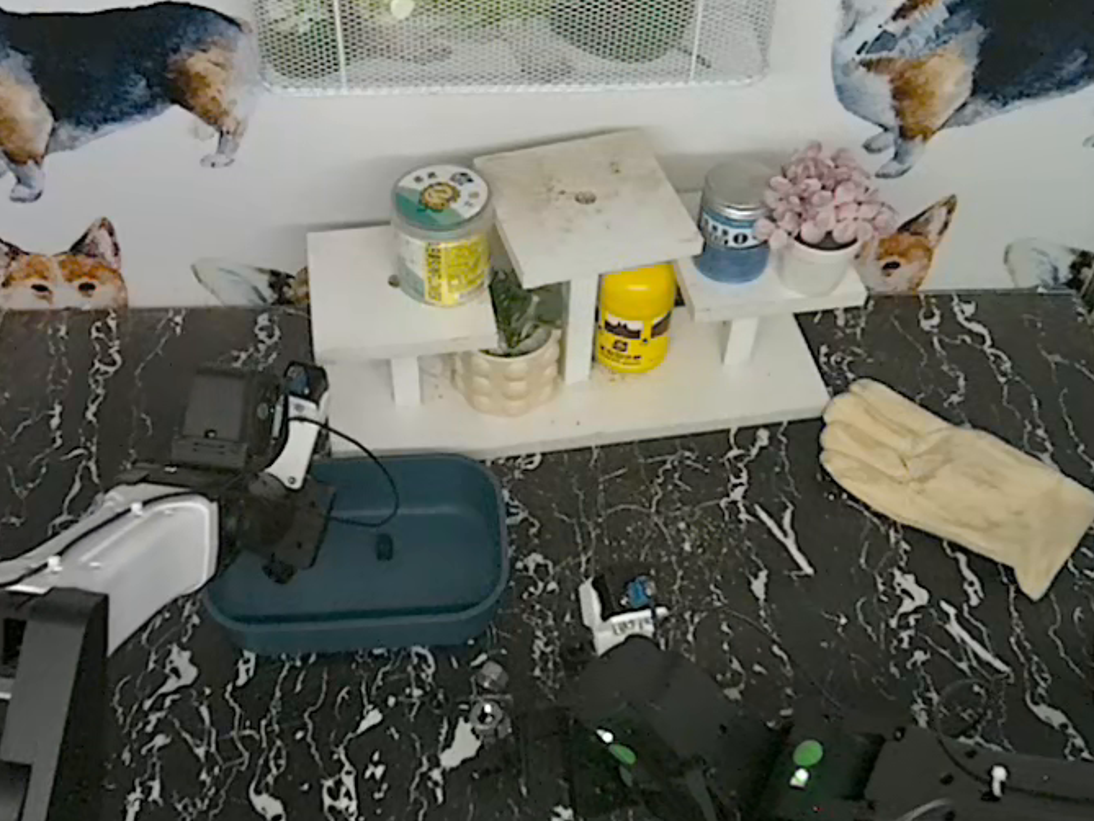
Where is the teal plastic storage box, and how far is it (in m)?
(412, 553), 1.054 m
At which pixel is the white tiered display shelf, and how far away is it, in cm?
(599, 309), 109.9 cm
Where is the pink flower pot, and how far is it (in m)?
(818, 215), 0.946 m
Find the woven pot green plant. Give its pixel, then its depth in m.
(519, 375), 1.081 m
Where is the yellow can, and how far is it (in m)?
(638, 305), 1.095 m
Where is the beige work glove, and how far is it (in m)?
(993, 501), 1.084 m
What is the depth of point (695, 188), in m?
1.006
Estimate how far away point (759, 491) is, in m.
1.095
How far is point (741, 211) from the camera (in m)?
0.984
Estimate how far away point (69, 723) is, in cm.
51.3
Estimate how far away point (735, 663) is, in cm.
98.3
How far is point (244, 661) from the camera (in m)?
0.989
